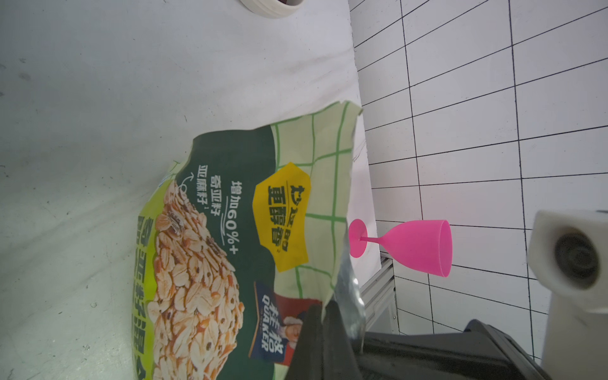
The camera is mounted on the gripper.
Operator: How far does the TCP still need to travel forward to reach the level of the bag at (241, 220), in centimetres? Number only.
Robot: 3.1
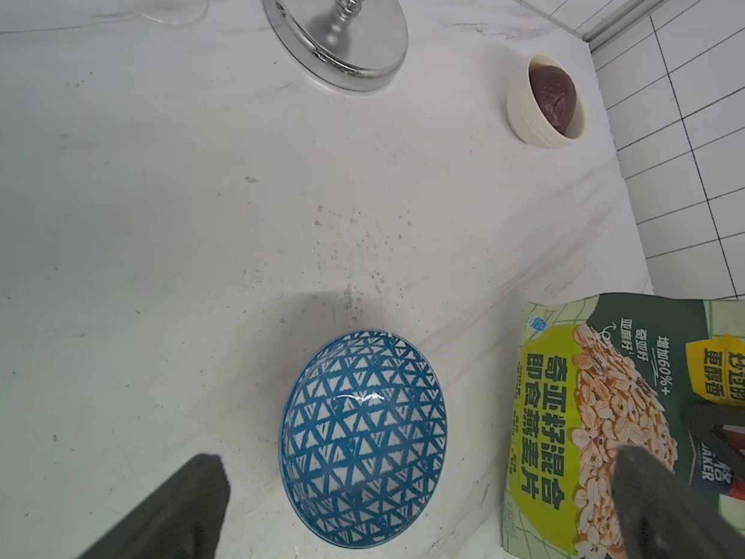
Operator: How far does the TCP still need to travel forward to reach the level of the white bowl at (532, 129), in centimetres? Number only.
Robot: 42.1
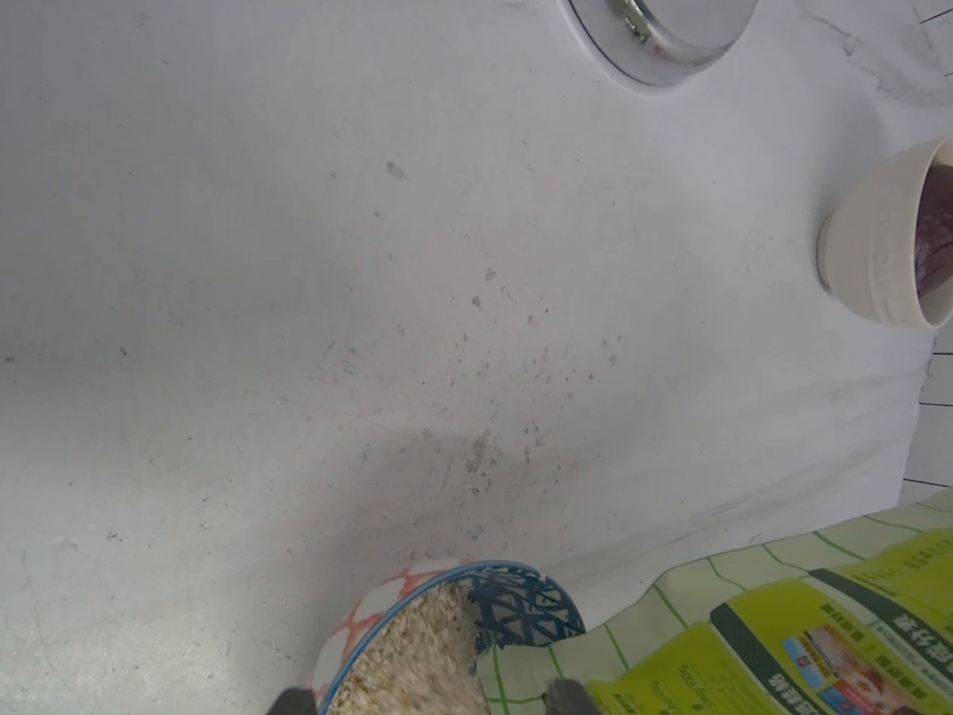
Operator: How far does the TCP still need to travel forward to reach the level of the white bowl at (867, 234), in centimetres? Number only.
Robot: 27.6
